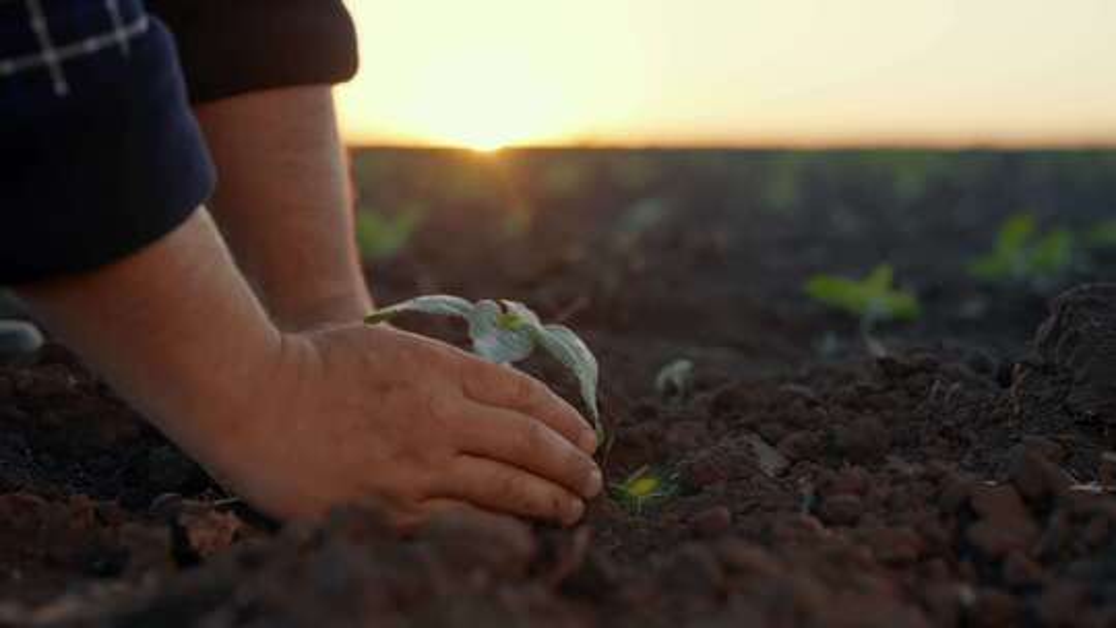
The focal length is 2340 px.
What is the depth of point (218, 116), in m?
1.07
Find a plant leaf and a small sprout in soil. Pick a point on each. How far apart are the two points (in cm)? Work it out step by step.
Plant leaf: pixel (424, 308), depth ≈ 89.9 cm
Small sprout in soil: pixel (513, 339), depth ≈ 90.3 cm
Difference across the image ≈ 3.6 cm
Depth difference = 90.3 - 89.9 = 0.4 cm
Straight-line distance = sqrt(difference across the image^2 + depth difference^2) = sqrt(3.6^2 + 0.4^2) = 3.6 cm
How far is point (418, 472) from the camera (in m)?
0.85
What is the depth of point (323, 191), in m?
1.11
